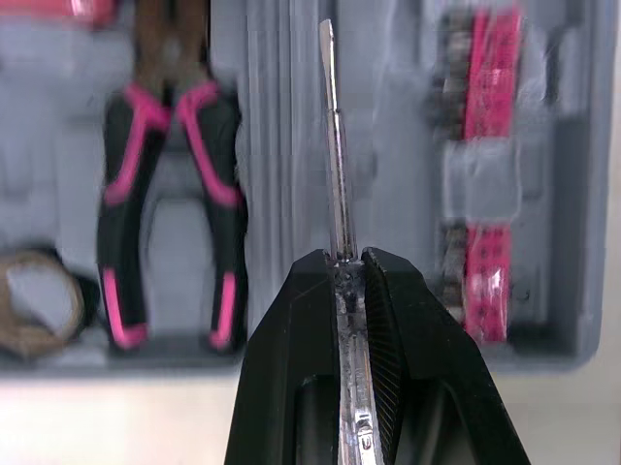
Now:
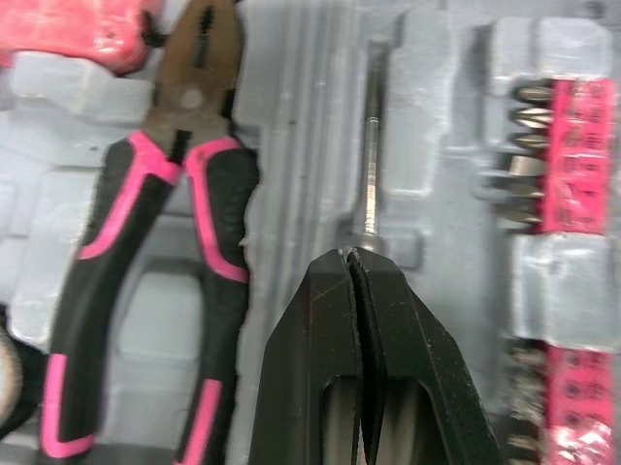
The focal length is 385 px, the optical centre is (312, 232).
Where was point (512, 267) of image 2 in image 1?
[442, 168]
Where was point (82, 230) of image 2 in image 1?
[102, 174]
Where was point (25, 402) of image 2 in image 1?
[87, 309]
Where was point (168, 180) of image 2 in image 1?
[164, 125]
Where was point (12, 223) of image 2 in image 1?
[34, 174]
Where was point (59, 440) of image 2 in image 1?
[124, 329]
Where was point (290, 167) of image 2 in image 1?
[265, 104]
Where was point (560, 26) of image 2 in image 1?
out of view
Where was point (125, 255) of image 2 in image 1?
[141, 190]
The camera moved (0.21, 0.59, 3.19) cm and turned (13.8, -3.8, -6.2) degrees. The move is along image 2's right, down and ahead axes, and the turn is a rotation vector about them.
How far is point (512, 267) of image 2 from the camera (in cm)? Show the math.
In image 1: (442, 168)
Lens distortion: small
Without the rotation = (442, 168) rotated by (-13.8, 3.8, 6.2) degrees = (472, 277)
Parallax in x = 472 − 512 = -40 px
Pixels from centre = 472 − 312 = 160 px
Depth = (focal length × move right − pixels from centre × move ahead) / parallax = (385 × 0.21 − 160 × 3.19) / (-40) = (80.85 − 510.4) / (-40) = -429.55 / (-40) = 10.7 cm
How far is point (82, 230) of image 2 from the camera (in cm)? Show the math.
In image 1: (102, 174)
Lens distortion: small
Without the rotation = (102, 174) rotated by (-13.8, 3.8, 6.2) degrees = (139, 247)
Parallax in x = 139 − 82 = 57 px
Pixels from centre = 139 − 312 = -173 px
Depth = (focal length × move right − pixels from centre × move ahead) / parallax = (385 × 0.21 − (-173) × 3.19) / 57 = (80.85 − (-551.87)) / 57 = 632.72 / 57 = 11.1 cm
